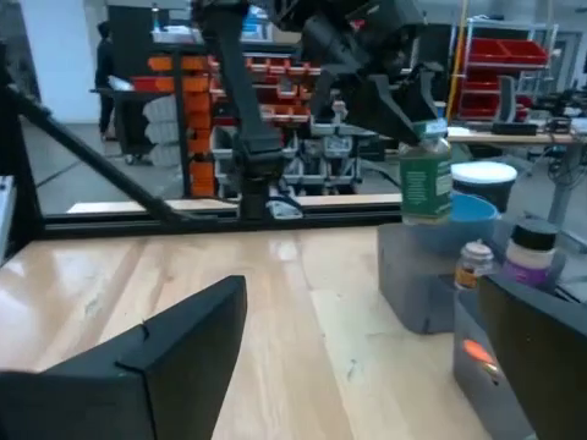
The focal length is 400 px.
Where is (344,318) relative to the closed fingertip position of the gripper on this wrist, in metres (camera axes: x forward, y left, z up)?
(0.352, -0.041, -0.096)

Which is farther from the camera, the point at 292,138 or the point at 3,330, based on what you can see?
the point at 292,138

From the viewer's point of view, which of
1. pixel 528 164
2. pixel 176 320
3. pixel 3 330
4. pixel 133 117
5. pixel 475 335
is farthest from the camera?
pixel 528 164

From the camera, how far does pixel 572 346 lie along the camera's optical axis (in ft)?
0.22

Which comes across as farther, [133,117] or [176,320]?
[133,117]

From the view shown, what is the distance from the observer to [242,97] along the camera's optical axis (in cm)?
66.4

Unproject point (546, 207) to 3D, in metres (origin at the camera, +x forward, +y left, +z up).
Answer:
(3.181, -2.143, 0.110)

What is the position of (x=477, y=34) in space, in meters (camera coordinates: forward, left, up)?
(4.693, -2.273, 2.289)

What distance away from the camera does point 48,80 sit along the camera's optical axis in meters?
5.21

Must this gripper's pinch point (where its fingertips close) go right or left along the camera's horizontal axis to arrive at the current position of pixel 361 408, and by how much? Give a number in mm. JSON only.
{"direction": "right", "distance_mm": 40}

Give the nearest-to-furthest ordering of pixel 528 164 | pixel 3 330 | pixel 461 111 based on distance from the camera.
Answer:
pixel 3 330 < pixel 528 164 < pixel 461 111

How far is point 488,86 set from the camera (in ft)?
15.17

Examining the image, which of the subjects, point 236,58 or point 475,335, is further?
point 236,58

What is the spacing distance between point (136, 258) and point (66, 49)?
5611 mm

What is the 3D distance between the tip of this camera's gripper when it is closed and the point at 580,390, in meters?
0.05

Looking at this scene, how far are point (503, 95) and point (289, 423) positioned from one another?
4854 millimetres

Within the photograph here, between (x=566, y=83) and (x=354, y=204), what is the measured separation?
17.993 feet

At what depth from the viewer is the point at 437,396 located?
0.34 m

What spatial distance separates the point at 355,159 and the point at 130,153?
250.1 cm

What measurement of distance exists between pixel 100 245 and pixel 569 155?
285.2 centimetres

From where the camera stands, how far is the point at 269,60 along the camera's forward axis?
2152 millimetres

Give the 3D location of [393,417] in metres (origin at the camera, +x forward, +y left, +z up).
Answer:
(0.326, -0.085, -0.167)

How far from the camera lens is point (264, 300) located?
498mm

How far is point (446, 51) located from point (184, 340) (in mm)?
5415

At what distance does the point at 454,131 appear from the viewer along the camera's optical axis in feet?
7.61

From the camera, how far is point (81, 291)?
52.1cm

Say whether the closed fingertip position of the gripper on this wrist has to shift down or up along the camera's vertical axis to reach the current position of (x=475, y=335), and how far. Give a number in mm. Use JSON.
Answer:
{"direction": "down", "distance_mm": 78}
